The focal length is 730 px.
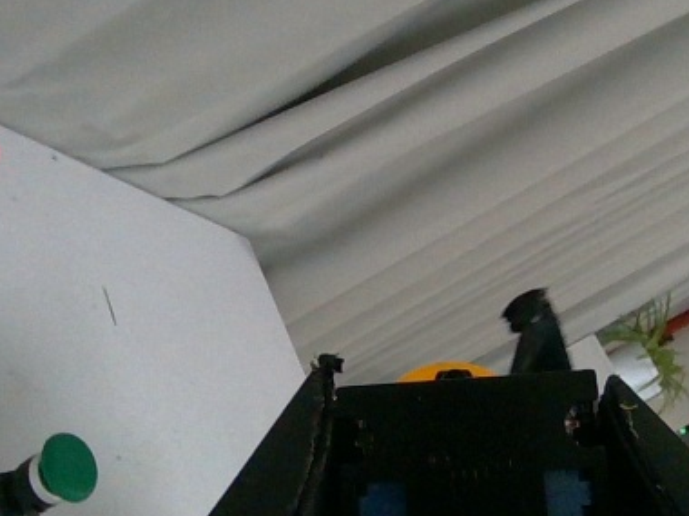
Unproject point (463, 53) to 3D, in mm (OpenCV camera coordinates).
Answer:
(117, -202, 696)

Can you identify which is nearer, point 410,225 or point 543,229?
point 410,225

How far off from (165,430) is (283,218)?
347 mm

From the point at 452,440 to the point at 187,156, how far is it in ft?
2.265

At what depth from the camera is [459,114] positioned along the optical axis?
789 mm

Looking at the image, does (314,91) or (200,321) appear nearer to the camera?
(314,91)

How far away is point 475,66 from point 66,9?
417mm

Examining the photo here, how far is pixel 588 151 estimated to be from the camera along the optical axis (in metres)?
0.974

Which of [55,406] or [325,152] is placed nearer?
[55,406]

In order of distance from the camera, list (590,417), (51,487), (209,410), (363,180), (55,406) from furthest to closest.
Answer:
(363,180) → (209,410) → (55,406) → (51,487) → (590,417)

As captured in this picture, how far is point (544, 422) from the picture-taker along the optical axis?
8.7cm

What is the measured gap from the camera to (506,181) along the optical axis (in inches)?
38.69

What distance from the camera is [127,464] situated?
561mm

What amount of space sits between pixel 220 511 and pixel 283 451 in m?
0.010

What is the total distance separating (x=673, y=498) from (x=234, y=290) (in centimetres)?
85.6

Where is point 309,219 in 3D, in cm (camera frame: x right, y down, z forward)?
(-4.4, -5.0, 93.6)

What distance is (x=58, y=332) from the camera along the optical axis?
0.566 meters

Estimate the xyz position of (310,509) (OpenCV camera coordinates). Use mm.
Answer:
(-3, 25, 74)

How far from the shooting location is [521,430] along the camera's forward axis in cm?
8.7

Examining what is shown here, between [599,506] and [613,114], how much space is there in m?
0.934

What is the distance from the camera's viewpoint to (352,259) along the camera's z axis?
1030 millimetres

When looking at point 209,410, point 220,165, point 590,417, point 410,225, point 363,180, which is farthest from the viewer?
point 410,225

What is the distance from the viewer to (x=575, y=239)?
1.316 metres
